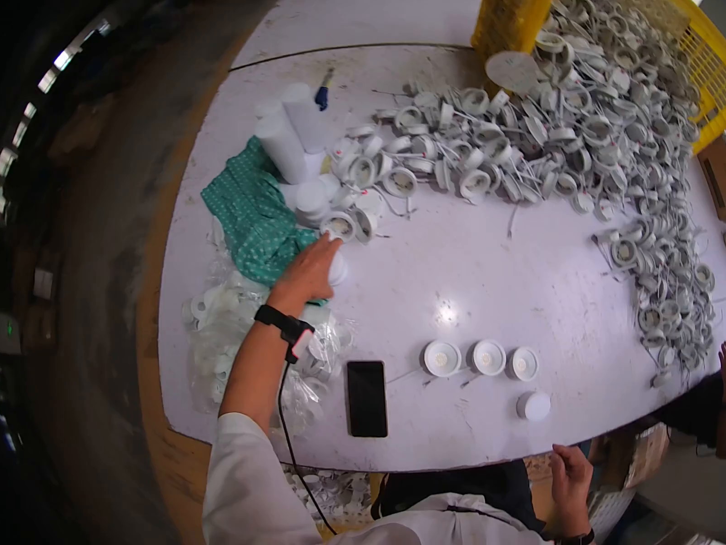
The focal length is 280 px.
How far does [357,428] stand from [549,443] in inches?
17.47

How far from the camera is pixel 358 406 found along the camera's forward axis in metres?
0.513

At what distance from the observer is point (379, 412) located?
50.4 cm

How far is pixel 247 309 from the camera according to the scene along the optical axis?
52.4 centimetres

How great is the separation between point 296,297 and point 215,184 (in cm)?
49.1

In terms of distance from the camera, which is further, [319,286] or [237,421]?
[319,286]

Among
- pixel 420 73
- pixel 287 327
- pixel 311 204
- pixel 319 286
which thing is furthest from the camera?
pixel 420 73

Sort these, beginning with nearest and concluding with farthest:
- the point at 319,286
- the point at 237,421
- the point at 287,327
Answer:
1. the point at 237,421
2. the point at 287,327
3. the point at 319,286

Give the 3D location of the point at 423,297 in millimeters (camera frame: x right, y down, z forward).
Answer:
(121, 51, 551)

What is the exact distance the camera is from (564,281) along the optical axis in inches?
20.45

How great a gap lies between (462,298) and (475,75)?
718 mm

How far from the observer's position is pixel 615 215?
20.09 inches

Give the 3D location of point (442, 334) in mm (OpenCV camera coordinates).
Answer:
(155, 123, 531)

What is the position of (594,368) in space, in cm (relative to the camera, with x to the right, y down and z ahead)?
(54.0, 23.4, 46.5)

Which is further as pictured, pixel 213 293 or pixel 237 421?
pixel 213 293

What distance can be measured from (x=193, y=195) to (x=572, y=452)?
102.9 cm

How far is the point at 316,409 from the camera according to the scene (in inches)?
19.87

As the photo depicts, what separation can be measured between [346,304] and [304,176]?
0.319 m

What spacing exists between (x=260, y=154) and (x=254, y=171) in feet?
0.179

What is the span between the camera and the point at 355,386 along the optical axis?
52.2 centimetres

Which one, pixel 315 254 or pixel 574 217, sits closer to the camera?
pixel 315 254

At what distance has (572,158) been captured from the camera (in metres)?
0.505

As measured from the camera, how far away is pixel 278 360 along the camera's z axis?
36.0 centimetres
